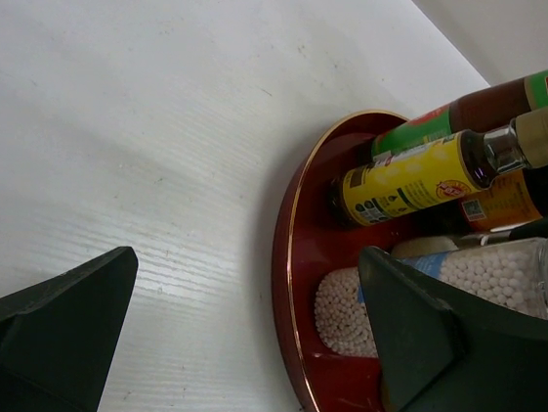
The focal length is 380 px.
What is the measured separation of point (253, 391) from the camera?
0.216 meters

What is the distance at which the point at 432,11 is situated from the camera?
53.6 cm

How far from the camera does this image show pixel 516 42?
1.837 feet

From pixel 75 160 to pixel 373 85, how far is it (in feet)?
0.977

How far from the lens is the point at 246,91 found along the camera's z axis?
0.890 ft

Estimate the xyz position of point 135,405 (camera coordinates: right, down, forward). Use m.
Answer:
(-0.066, 0.094, 0.175)

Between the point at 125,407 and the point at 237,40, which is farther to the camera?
the point at 237,40

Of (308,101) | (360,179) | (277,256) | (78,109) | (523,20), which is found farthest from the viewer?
(523,20)

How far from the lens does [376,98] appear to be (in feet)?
1.253

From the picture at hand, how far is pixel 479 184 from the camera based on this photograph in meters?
0.220

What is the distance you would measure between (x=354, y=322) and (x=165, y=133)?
15.9cm

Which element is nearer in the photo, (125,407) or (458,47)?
(125,407)

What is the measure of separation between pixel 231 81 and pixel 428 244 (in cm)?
19.1

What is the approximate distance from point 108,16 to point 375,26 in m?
0.301

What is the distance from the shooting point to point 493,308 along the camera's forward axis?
86 mm

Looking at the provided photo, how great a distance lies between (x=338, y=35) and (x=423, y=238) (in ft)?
0.672

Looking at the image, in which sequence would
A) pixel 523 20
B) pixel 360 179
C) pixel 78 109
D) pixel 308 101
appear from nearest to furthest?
1. pixel 78 109
2. pixel 360 179
3. pixel 308 101
4. pixel 523 20

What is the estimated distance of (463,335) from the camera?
7.4 cm

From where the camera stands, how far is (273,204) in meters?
0.261

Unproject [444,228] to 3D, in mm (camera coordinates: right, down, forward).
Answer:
(153, 20, 347)

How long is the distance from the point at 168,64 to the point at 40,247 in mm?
133

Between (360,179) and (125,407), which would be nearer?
(125,407)

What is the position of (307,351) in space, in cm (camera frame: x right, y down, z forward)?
(2.1, 9.4, 24.5)
